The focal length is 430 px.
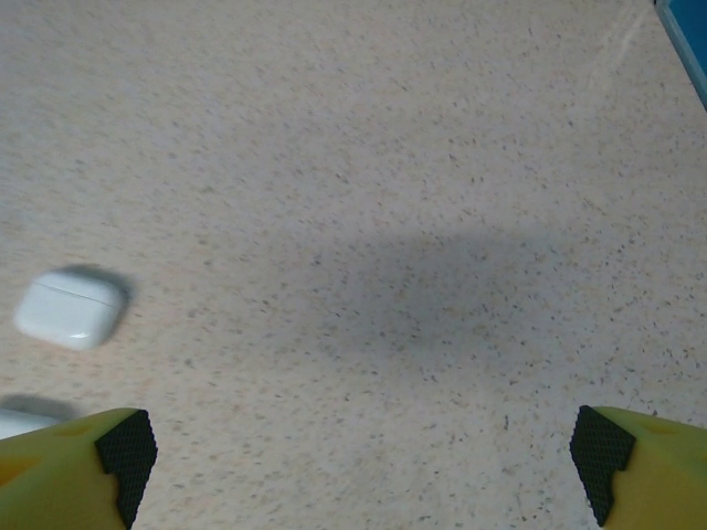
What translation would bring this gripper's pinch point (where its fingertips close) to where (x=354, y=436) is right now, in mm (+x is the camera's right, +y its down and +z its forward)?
(-2, 60, 151)

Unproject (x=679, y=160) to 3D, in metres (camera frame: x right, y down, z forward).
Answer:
(0.247, -0.083, 0.326)

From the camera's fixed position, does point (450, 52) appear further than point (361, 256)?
Yes

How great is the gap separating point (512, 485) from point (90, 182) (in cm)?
35.1

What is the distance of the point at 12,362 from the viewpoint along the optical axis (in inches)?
10.42

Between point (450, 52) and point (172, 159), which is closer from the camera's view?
point (172, 159)

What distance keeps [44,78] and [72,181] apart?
0.12m

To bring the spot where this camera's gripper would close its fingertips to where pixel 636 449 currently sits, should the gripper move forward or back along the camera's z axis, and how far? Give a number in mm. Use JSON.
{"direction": "back", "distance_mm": 20}

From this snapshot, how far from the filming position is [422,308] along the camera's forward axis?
0.909ft

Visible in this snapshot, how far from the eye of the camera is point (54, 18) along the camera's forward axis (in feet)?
1.34

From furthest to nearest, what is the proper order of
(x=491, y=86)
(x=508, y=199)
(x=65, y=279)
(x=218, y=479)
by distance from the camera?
(x=491, y=86) → (x=508, y=199) → (x=65, y=279) → (x=218, y=479)

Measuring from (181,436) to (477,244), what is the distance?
22.1 centimetres

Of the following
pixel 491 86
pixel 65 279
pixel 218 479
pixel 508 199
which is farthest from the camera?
pixel 491 86

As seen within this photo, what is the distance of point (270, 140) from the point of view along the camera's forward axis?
1.111 feet

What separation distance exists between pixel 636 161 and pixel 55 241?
431 mm

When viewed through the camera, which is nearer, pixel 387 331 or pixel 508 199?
pixel 387 331

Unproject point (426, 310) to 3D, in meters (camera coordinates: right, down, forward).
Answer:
(0.046, 0.026, 0.276)

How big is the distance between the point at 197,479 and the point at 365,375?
0.357ft

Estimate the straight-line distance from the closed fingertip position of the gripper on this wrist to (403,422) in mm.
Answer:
165

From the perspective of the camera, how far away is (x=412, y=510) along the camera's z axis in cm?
22.8

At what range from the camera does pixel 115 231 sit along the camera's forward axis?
305 mm

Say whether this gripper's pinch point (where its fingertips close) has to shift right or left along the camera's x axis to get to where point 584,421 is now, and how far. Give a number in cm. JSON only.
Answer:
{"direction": "right", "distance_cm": 4.6}

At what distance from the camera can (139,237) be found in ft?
0.99

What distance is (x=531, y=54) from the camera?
37.9 centimetres

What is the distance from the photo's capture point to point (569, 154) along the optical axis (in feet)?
1.08

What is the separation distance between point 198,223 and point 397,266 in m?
0.14

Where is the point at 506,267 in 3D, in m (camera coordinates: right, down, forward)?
(0.101, -0.001, 0.289)
